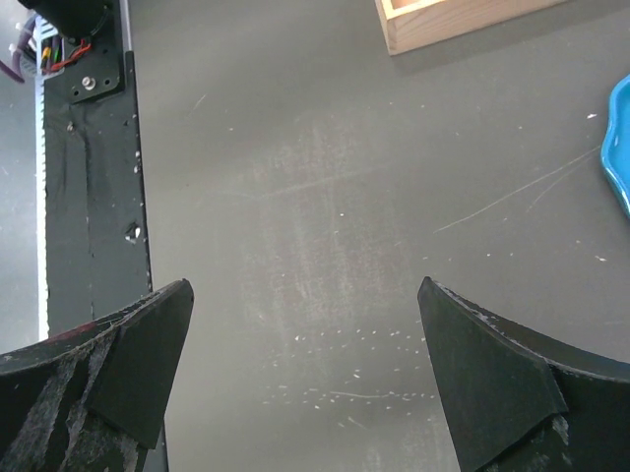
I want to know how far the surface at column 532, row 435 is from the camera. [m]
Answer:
Around 0.076 metres
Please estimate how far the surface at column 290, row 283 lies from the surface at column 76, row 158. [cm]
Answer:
Around 28.0 centimetres
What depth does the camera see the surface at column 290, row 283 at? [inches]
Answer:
Around 13.1 inches
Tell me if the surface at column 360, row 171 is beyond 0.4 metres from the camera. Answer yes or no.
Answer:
No
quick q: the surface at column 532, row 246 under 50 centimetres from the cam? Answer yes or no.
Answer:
Yes
